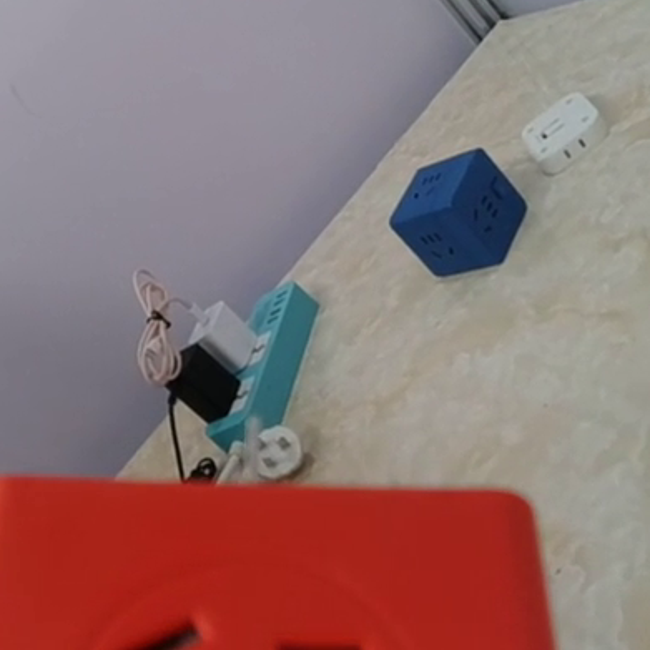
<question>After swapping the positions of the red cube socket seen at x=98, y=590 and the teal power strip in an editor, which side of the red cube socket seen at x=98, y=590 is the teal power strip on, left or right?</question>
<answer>Left.</answer>
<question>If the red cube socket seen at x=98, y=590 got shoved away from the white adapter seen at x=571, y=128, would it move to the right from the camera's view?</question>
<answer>No.</answer>
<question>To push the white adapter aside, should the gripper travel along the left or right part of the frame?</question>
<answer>Right.</answer>
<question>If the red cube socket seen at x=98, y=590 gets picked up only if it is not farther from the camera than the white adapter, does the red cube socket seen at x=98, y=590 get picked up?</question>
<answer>Yes.</answer>
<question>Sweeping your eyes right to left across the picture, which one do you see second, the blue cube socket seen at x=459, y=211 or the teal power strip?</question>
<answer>The teal power strip.</answer>
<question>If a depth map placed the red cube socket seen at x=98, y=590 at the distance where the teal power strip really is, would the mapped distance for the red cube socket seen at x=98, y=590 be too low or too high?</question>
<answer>Too high.</answer>
